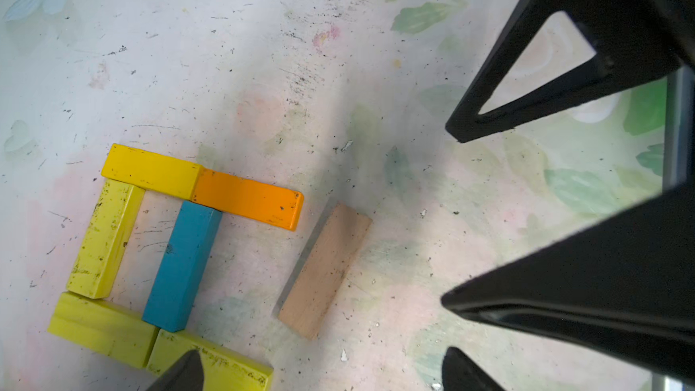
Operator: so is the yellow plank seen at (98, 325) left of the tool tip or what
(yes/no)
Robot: yes
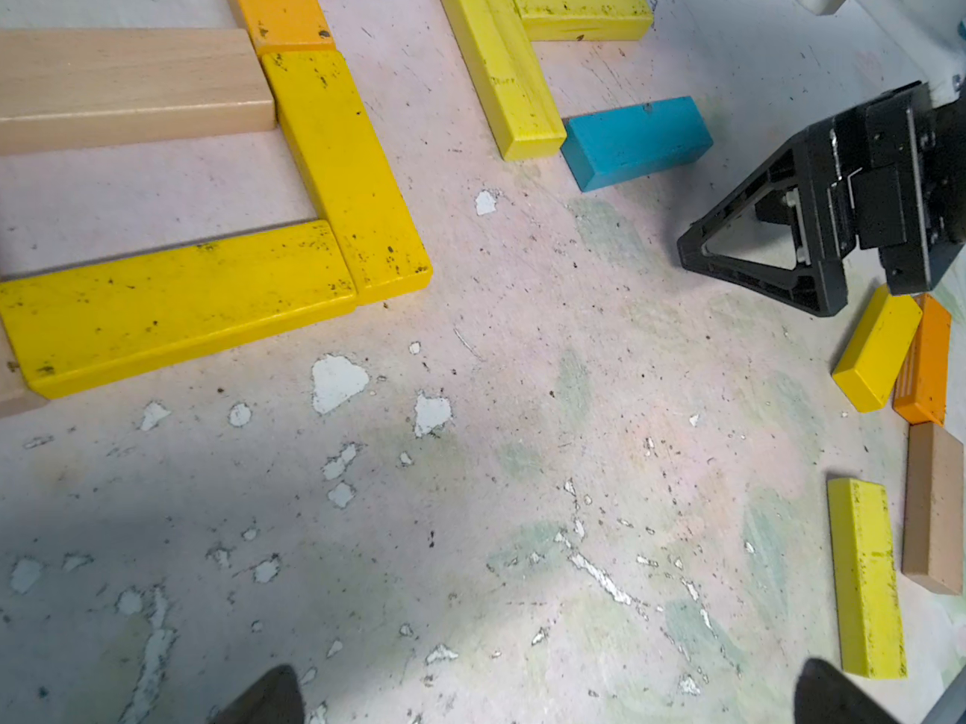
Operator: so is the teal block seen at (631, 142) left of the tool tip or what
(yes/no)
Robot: no
